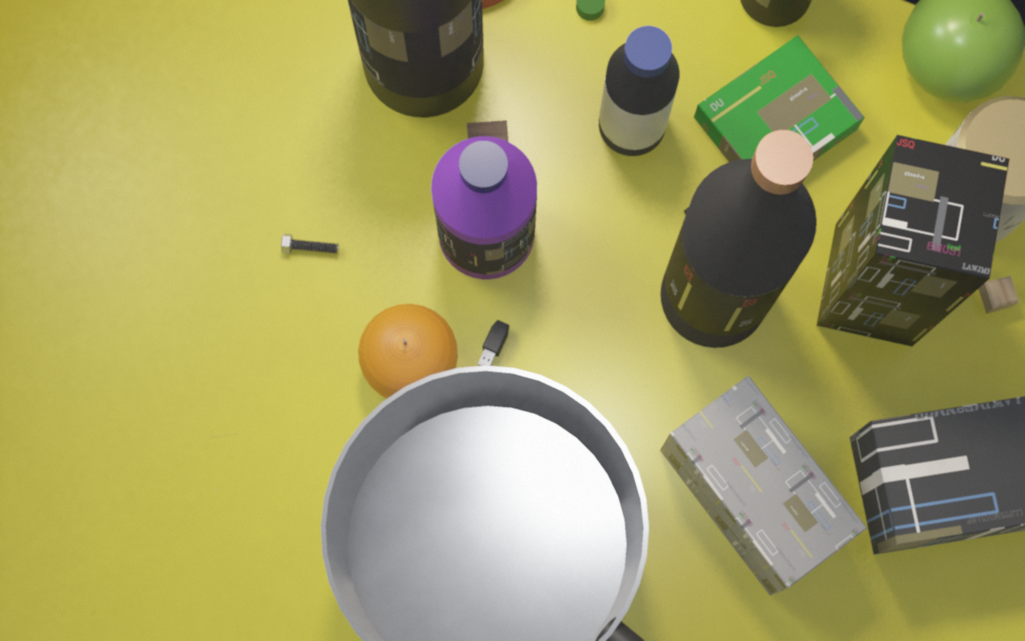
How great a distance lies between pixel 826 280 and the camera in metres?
1.15

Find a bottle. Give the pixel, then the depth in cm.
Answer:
(485, 207), 103.8 cm

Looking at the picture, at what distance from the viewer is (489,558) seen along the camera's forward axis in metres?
1.11

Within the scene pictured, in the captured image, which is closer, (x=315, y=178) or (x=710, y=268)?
(x=710, y=268)

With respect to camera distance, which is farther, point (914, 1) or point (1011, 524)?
point (914, 1)

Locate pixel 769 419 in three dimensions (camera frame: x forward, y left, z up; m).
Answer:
(1.060, -0.166, -0.064)

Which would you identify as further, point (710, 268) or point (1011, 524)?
point (1011, 524)

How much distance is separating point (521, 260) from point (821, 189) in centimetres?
22.1

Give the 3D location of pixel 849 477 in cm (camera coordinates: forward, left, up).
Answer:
(112.8, -23.0, -10.7)

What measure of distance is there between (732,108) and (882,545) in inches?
12.53

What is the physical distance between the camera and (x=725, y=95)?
3.808 feet

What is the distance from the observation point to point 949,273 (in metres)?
0.97

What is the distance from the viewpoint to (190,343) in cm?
114.8

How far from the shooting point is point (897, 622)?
3.629 ft

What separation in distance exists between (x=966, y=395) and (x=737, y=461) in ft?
0.64

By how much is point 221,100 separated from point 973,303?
553mm

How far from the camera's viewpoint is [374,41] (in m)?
1.07

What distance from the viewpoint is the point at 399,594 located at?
43.52 inches
